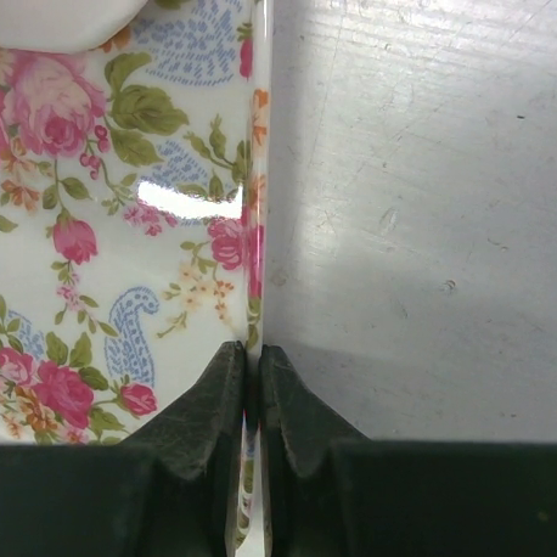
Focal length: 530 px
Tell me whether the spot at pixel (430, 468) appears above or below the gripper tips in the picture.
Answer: below
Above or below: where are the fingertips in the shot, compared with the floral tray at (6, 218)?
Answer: below
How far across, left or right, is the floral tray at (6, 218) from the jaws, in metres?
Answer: 0.077 m left
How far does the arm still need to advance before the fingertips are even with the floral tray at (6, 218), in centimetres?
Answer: about 4.2 cm
